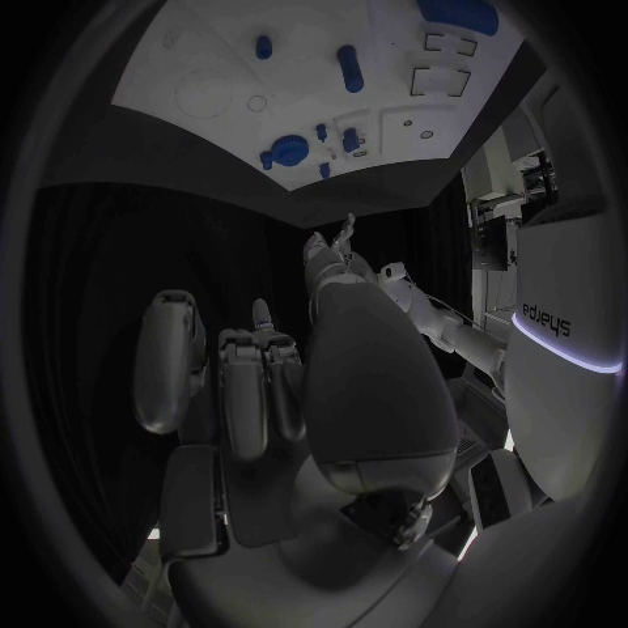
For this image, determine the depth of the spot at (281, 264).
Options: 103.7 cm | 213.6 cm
103.7 cm
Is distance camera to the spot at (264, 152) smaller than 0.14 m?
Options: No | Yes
No
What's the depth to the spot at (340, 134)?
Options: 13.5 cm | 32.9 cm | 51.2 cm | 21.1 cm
21.1 cm
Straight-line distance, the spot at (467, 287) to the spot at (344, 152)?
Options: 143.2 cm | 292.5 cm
143.2 cm
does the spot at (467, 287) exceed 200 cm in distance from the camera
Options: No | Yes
No
